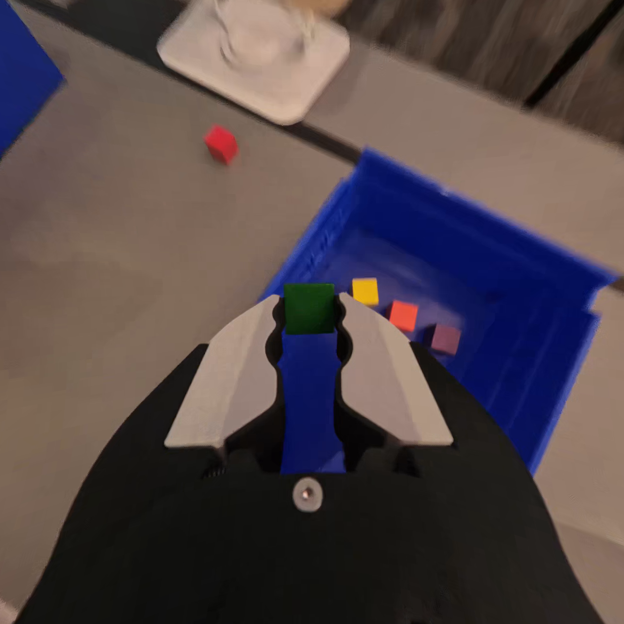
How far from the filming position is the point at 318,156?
1.077ft

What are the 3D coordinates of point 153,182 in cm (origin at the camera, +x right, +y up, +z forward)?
(-19.6, 16.0, 32.4)

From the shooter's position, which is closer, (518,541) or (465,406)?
(518,541)

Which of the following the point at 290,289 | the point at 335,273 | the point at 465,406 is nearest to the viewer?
the point at 465,406

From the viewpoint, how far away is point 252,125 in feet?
1.11

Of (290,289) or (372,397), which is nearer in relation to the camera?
(372,397)

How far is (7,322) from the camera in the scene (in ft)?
0.97

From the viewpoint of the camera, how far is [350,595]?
0.04m

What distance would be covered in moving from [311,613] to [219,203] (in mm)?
349

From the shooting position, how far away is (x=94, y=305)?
29.7 centimetres

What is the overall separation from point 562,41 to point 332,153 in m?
1.83

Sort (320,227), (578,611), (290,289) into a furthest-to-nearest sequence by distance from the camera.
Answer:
(320,227)
(290,289)
(578,611)

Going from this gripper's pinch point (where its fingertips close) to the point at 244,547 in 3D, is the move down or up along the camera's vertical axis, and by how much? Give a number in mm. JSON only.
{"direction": "down", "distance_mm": 46}

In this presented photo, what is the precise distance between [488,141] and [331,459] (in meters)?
0.42

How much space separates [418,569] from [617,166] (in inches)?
19.82

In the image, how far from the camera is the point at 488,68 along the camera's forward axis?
1216 millimetres

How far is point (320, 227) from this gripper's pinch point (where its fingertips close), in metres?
0.09

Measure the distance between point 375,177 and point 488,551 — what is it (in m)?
0.24

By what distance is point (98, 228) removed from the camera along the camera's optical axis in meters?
0.31

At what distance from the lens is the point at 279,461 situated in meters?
0.26

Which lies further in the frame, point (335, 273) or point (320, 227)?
point (335, 273)

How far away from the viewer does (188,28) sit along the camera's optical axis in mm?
361

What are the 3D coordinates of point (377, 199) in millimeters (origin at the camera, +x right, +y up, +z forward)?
(62, 107, 249)

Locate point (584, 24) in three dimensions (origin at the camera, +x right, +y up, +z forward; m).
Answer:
(1.307, 1.379, 1.257)

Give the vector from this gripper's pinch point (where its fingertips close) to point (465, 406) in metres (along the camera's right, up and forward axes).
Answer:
(0.043, -0.032, -0.073)

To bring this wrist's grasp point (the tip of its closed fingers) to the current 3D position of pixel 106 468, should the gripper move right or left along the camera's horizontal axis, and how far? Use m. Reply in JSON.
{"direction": "left", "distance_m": 0.045}

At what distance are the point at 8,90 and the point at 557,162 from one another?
662 mm
